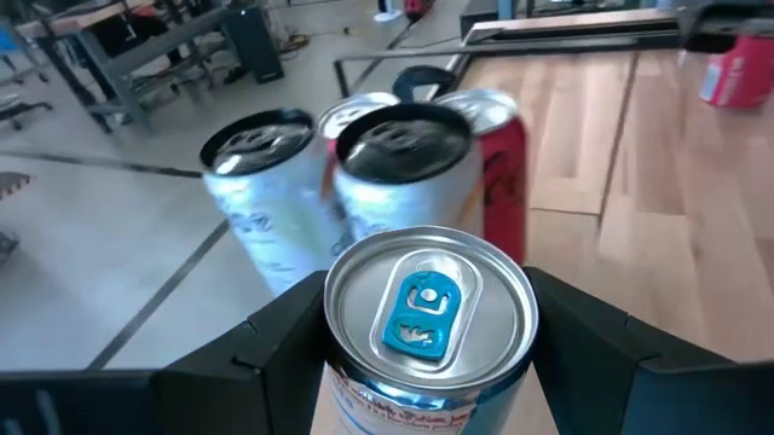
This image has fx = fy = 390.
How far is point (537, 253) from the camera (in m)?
0.29
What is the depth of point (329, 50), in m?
3.62
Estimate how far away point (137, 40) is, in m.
2.91
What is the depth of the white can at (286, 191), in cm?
18.0
